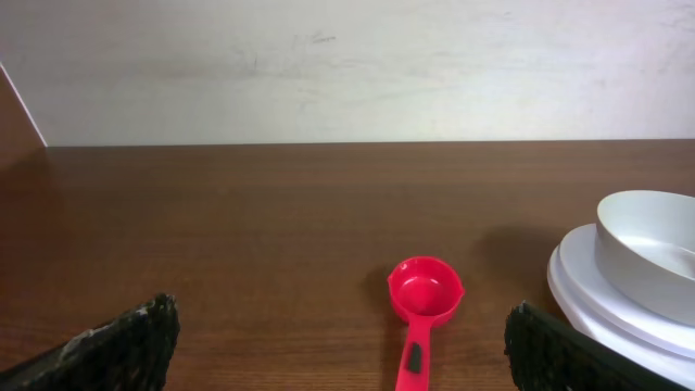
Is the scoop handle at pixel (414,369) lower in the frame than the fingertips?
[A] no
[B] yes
B
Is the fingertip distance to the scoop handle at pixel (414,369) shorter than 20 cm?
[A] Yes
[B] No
A
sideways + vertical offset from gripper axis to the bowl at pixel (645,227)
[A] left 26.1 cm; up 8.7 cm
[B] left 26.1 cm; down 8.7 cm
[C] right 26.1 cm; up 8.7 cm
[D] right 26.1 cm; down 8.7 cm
D
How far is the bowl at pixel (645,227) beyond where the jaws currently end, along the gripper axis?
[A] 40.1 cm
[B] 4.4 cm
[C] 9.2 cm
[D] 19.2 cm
D
